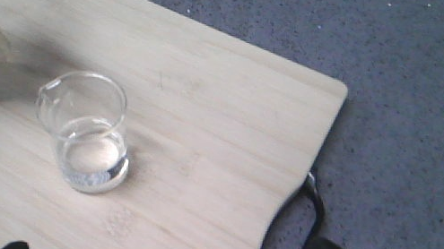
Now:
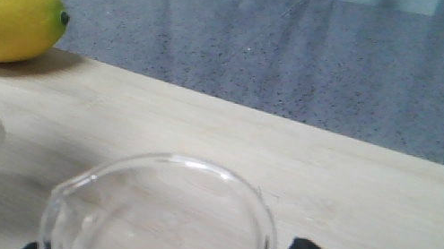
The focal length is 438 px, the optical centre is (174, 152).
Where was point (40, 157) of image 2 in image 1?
[29, 50]
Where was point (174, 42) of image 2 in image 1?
out of view
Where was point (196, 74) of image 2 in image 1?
out of view
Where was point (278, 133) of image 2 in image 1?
[182, 30]
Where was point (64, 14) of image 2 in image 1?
out of view
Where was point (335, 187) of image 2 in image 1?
[205, 71]
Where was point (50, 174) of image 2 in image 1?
[36, 62]
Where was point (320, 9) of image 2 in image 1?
out of view
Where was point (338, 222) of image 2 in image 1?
[199, 93]
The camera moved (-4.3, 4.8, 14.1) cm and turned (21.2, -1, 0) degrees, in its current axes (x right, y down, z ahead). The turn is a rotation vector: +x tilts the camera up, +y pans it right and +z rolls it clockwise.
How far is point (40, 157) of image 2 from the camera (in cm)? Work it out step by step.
Same point in image 1: (29, 50)
Lens distortion: small
Without the rotation = (29, 50) rotated by (-21.2, 1, 0) degrees = (40, 214)
Shift in y = 214 − 157 = 57 px
Pixels from centre = 214 − 152 = 62 px
Depth = (focal length × move down − pixels from centre × move ahead) / shift = (438 × 4.8 − 62 × 14.1) / 57 = (2102.4 − 874.2) / 57 = 1228.2 / 57 = 21.5 cm
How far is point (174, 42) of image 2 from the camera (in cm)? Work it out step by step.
Same point in image 1: out of view, so can't triangulate
Estimated depth ≈ 39.0 cm
